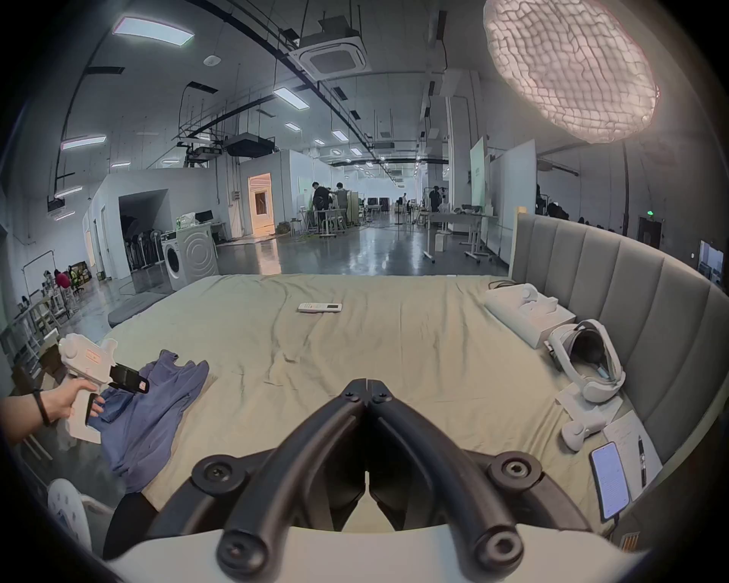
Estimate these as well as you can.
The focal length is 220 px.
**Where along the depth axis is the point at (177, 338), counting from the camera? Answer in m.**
0.566 meters

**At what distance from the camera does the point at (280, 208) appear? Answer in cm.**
651.4 centimeters

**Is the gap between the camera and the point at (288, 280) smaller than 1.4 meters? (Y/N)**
Y

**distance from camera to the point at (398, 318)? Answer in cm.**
69.3 centimeters

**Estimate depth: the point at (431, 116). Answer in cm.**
512.9 centimeters

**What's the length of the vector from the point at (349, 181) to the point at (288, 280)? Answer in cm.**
632.3 centimeters

